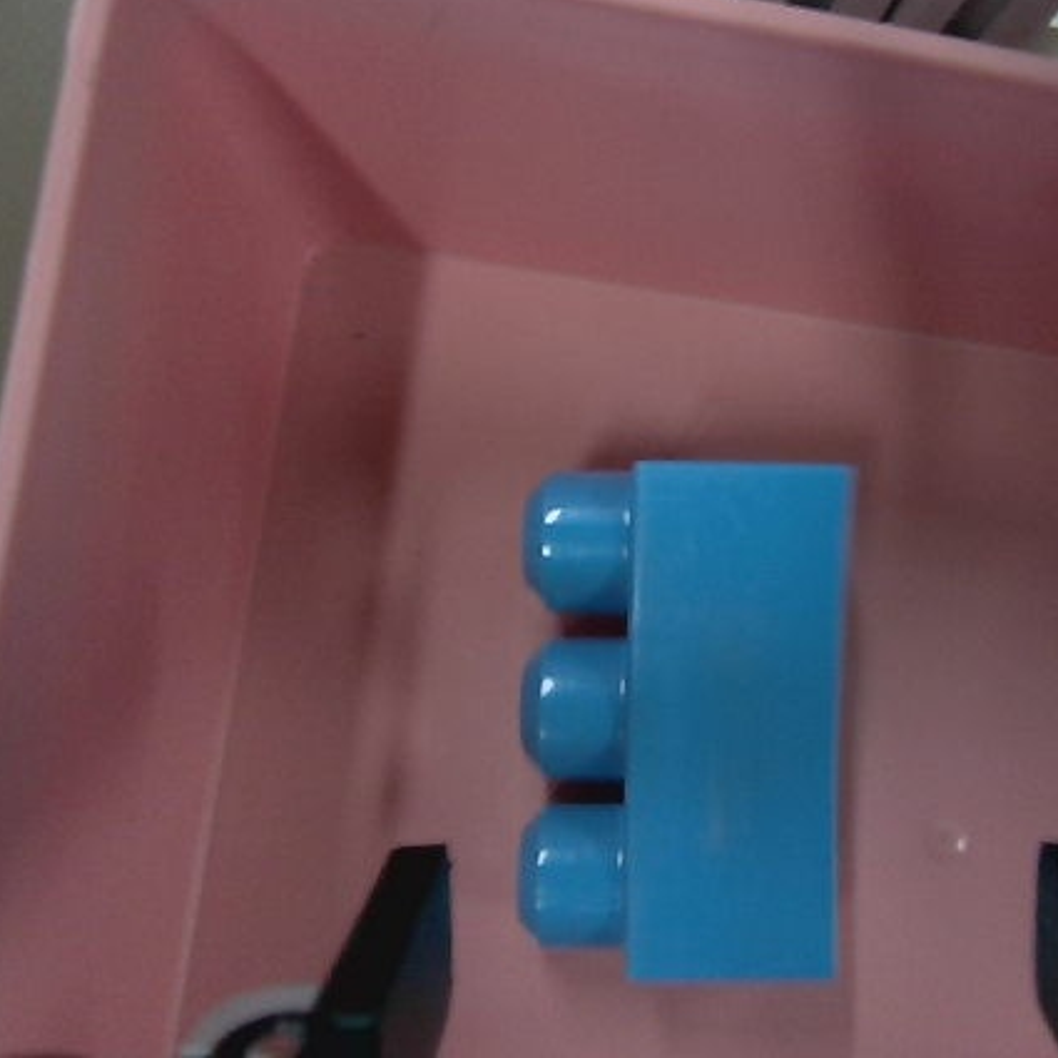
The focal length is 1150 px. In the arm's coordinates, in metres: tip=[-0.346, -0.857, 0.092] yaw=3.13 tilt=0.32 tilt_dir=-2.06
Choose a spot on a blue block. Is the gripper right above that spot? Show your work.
Blue block: at (705, 708)
Spot straight below the gripper: (694, 829)
Gap right in the image ≈ 0.002 m
Gap up in the image ≈ 0.021 m
Image right, in the arm's axes = (cos(yaw), sin(yaw)) = (cos(3.13), sin(3.13)) = (-1.000, 0.012)
Image up, in the arm's axes = (-sin(yaw), cos(yaw)) = (-0.012, -1.000)
Move = gap right × image right + gap up × image up = 0.002 × (-1.000, 0.012) + 0.021 × (-0.012, -1.000) = (-0.002, -0.021) m
Goal = tip + move = (-0.346, -0.857) + (-0.002, -0.021) = (-0.348, -0.878) m
Distance to move = √((-0.002)² + (-0.021)²) = 0.021 m
Lined up (within 0.02 m)? 0.021 ≥ 0.02, so no
